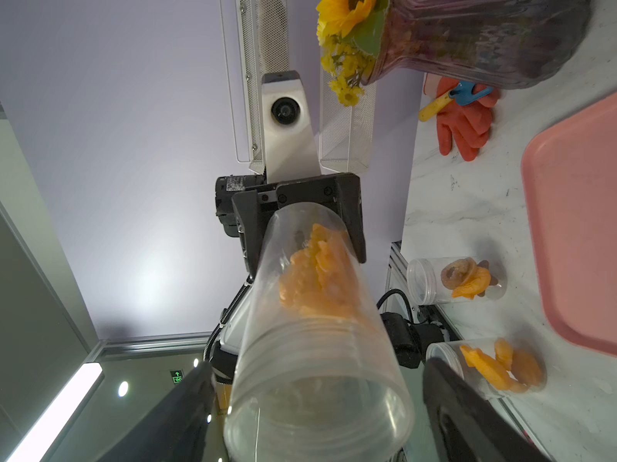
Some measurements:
TCP lateral offset to the sunflower @ (339, 18)	0.8 in to the right
hand move to the jar @ (504, 44)	7.7 in to the right; 4.9 in up; 10.3 in forward
jaw tips to the sunflower @ (339, 18) forward along the gripper's pointing direction	9.4 in
required vertical TCP shift to the sunflower @ (339, 18), wrist frame	5.6 in up
